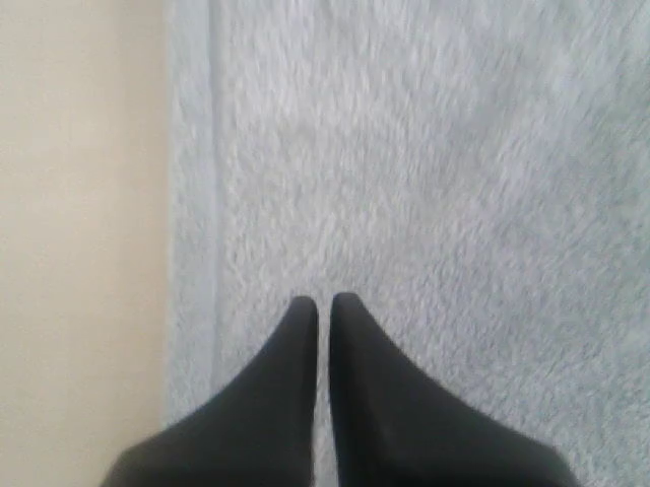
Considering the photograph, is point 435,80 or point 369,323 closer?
point 369,323

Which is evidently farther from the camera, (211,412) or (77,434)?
(77,434)

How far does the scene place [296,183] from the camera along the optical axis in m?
0.188

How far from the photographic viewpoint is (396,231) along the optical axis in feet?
0.603

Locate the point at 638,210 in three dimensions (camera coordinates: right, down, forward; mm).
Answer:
(110, -4, 177)

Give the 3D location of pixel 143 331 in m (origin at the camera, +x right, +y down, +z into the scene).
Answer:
(-0.070, 0.043, 0.195)

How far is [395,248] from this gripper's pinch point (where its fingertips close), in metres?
0.072

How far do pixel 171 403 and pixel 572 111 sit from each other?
183mm

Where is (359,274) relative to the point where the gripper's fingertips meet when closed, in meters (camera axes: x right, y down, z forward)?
(0.012, -0.012, 0.065)

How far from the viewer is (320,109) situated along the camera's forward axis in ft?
0.617

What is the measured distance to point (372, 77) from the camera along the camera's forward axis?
18.7 centimetres

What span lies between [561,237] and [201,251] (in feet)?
0.433

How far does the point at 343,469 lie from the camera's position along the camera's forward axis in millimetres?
94

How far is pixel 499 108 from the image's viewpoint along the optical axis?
0.182 meters

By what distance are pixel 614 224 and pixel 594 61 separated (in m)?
0.059

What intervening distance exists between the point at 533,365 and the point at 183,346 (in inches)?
5.04

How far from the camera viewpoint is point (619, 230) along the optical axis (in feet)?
0.580

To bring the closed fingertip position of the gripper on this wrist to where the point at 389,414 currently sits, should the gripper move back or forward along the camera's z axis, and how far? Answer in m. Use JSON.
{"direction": "back", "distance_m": 0.053}

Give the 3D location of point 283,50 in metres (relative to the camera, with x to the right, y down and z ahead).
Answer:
(-0.015, -0.065, 0.190)

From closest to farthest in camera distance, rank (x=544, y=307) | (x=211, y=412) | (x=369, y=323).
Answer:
(x=211, y=412) < (x=369, y=323) < (x=544, y=307)

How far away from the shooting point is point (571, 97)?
0.593 feet

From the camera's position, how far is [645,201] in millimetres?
177

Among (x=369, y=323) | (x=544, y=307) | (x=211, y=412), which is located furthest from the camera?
(x=544, y=307)

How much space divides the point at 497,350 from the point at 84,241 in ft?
0.534

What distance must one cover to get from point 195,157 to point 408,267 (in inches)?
3.62

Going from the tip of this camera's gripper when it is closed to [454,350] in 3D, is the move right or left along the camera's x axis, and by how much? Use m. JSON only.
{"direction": "right", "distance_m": 0.045}

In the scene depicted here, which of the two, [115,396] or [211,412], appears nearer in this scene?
[211,412]
